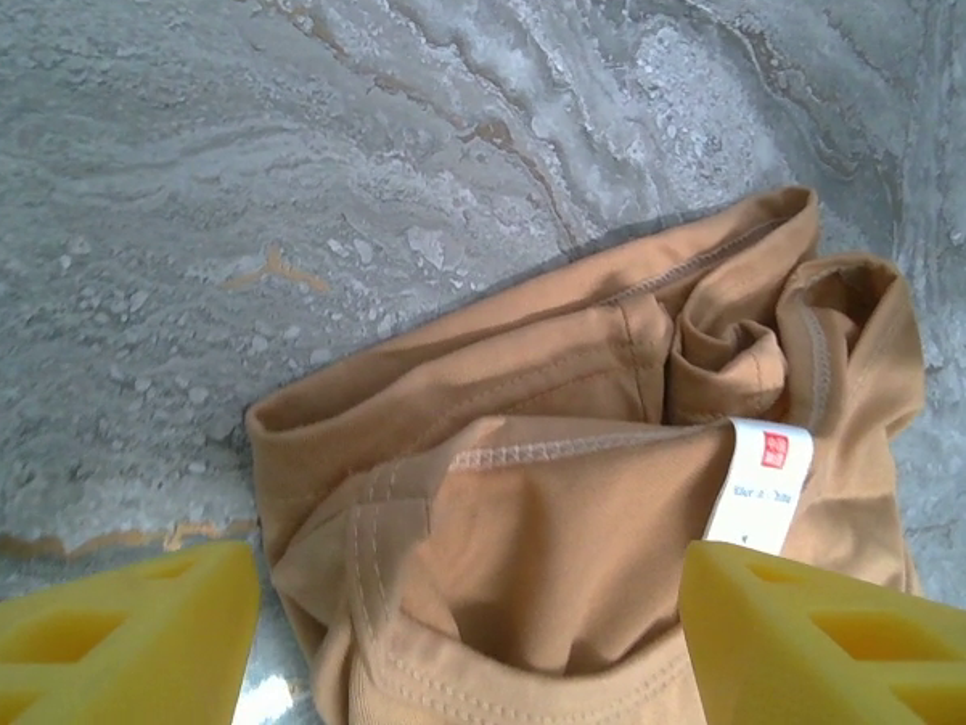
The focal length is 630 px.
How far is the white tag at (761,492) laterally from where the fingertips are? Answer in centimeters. right 6.5 centimeters
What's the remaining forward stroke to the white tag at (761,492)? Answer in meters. approximately 0.043 meters
